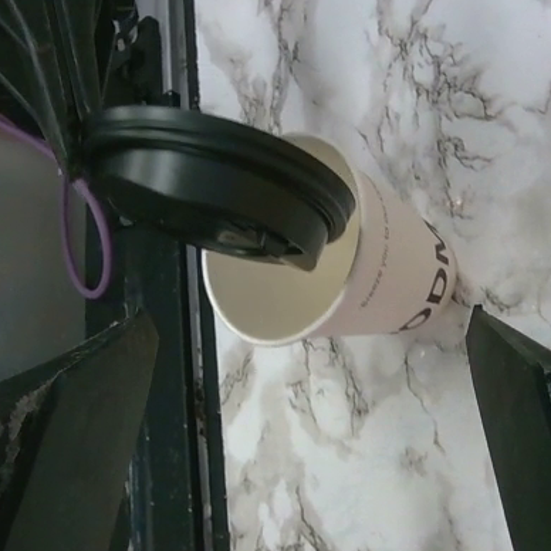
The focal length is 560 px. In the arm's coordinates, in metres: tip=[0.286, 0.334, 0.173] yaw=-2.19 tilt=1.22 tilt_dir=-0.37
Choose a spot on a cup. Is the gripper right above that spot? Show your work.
Cup: at (382, 279)
Spot straight below the gripper: (501, 365)
Gap right in the image ≈ -0.017 m
Gap up in the image ≈ 0.031 m
Image right, in the arm's axes = (cos(yaw), sin(yaw)) = (cos(-2.19), sin(-2.19)) = (-0.580, -0.814)
Image up, in the arm's axes = (-sin(yaw), cos(yaw)) = (0.814, -0.580)
Move = gap right * image right + gap up * image up = -0.017 * (-0.580, -0.814) + 0.031 * (0.814, -0.580) = (0.035, -0.004) m
Goal = tip + move = (0.286, 0.334) + (0.035, -0.004) = (0.321, 0.330) m
Distance to move = sqrt(0.035^2 + (-0.004)^2) = 0.035 m
Lined up (within 0.02 m)? 0.035 >= 0.02, so no
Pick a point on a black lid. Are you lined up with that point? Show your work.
Black lid: at (235, 191)
Spot straight below the gripper: (501, 365)
Gap right in the image ≈ -0.011 m
Gap up in the image ≈ 0.036 m
Image right, in the arm's axes = (cos(yaw), sin(yaw)) = (cos(-2.19), sin(-2.19)) = (-0.580, -0.814)
Image up, in the arm's axes = (-sin(yaw), cos(yaw)) = (0.814, -0.580)
Move = gap right * image right + gap up * image up = -0.011 * (-0.580, -0.814) + 0.036 * (0.814, -0.580) = (0.036, -0.012) m
Goal = tip + move = (0.286, 0.334) + (0.036, -0.012) = (0.322, 0.322) m
Distance to move = sqrt(0.036^2 + (-0.012)^2) = 0.038 m
Lined up (within 0.02 m)? 0.038 >= 0.02, so no
